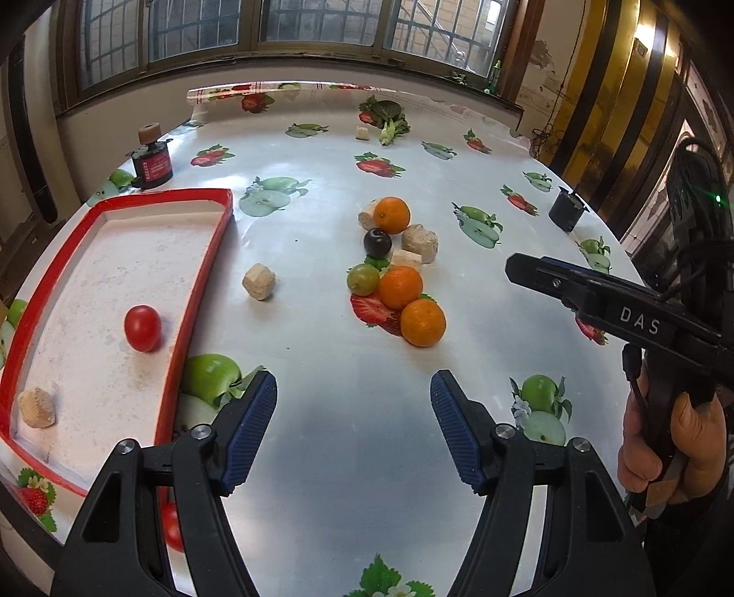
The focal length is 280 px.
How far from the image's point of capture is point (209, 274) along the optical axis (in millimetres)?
226

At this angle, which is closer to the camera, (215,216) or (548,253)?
(215,216)

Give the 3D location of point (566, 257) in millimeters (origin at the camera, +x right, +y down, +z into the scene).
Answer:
(329, -68, 342)

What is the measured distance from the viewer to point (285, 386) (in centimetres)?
17.9

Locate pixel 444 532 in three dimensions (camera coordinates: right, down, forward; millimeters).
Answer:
(58, 146, 127)

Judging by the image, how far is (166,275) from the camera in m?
0.216

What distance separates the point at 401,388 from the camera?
0.190m

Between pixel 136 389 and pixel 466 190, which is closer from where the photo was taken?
pixel 136 389

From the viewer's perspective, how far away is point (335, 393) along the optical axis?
0.594 feet

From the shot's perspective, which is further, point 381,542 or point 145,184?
point 145,184

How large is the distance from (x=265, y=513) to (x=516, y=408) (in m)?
0.196

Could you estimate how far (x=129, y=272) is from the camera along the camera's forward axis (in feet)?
0.692

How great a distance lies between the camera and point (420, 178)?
392 millimetres

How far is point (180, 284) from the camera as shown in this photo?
0.700ft

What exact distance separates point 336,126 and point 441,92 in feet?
3.066

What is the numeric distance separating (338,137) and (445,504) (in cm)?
54.7

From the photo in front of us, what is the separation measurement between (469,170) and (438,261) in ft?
0.996

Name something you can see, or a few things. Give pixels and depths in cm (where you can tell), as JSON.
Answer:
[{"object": "red-rimmed tray", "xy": [201, 284], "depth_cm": 19.3}, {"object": "rough beige chunk", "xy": [36, 408]}, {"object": "smooth round tomato", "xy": [142, 328], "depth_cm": 15.8}, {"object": "glossy fruit-printed tablecloth", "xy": [321, 404], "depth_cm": 17.5}]
